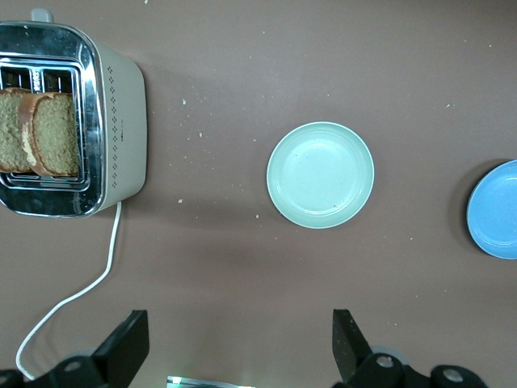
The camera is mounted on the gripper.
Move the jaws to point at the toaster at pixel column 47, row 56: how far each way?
253mm to the left, 216mm up.
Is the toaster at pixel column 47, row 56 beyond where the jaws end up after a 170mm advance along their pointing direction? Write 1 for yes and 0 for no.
1
